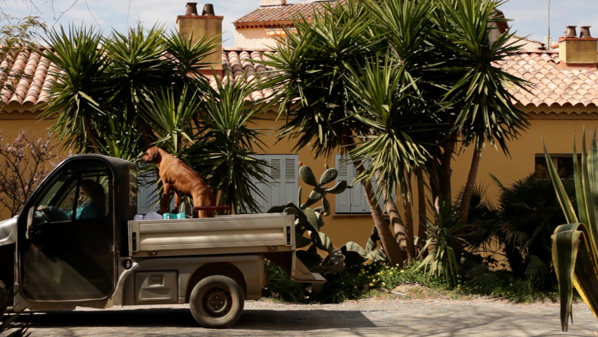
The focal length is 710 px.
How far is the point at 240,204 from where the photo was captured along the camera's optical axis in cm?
989

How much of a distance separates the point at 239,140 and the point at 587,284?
6009 mm

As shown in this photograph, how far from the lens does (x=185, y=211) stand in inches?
403

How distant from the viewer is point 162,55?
10.8m

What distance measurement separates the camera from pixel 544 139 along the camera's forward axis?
14.3 m

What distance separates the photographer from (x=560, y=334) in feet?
22.8

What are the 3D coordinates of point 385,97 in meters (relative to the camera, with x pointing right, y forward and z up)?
(1.19, 9.71, 0.96)

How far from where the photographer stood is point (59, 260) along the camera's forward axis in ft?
23.3

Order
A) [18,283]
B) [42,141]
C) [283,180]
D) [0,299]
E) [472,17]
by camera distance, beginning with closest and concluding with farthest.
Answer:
[0,299], [18,283], [472,17], [42,141], [283,180]

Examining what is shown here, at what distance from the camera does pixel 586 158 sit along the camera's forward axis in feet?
17.4

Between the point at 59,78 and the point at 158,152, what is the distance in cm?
310

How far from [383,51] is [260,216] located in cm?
431

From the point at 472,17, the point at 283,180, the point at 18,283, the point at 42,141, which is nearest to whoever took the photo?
the point at 18,283

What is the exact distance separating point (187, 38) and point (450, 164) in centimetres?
608

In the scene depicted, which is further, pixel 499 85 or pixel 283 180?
pixel 283 180

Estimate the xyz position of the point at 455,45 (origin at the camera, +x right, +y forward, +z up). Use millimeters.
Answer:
(2210, 10060, 1740)

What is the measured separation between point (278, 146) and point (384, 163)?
4472 mm

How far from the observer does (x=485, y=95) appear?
383 inches

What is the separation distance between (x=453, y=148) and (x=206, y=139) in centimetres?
370

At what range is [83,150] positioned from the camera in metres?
10.3

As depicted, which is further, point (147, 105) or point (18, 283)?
point (147, 105)

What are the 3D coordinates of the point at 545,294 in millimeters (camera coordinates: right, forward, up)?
(3421, 9849, -1741)

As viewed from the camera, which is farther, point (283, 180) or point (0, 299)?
point (283, 180)
